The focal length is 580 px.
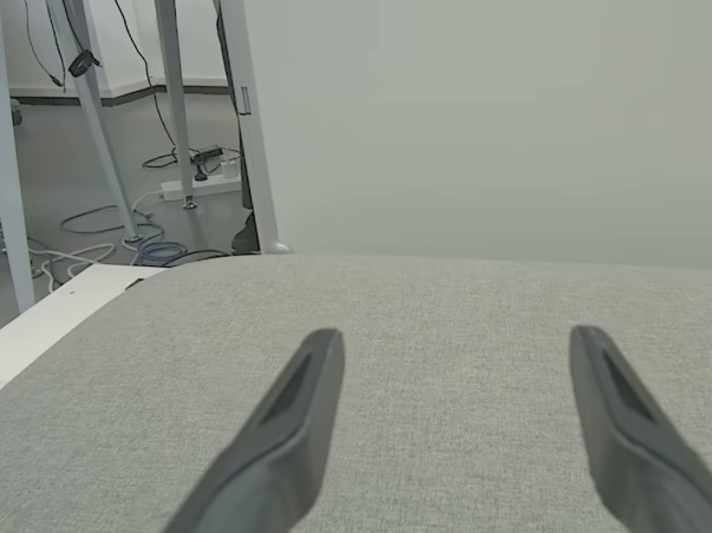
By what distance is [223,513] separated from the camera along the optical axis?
0.232 ft

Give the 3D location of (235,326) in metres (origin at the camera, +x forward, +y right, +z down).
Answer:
(0.430, -0.086, 0.043)

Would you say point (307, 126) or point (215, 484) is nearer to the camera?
point (215, 484)

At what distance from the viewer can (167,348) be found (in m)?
0.413

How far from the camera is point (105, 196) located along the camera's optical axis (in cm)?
187.1

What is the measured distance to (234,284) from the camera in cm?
50.0

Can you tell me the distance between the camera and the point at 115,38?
115.88 inches

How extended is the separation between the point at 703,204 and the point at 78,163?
2098 mm

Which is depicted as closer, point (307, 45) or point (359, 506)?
point (359, 506)

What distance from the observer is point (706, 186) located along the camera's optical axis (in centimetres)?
63.6

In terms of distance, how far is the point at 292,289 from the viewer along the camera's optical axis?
47.5 centimetres

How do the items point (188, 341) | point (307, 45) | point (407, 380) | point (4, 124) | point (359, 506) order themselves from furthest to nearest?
point (4, 124) → point (307, 45) → point (188, 341) → point (407, 380) → point (359, 506)

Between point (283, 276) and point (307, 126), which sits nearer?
point (283, 276)

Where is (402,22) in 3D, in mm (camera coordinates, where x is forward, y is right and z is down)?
(670, 54, -276)

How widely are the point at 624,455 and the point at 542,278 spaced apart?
39.9 cm

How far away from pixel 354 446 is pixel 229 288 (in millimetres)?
228

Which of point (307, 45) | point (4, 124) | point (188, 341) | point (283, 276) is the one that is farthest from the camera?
point (4, 124)

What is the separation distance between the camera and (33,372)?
0.428 m

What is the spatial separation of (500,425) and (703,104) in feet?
1.654

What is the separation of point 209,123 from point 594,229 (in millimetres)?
1899

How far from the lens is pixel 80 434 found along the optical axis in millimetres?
343

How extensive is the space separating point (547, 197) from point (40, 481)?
59.6 cm

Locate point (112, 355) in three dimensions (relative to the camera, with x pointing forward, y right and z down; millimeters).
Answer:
(418, -166, 62)
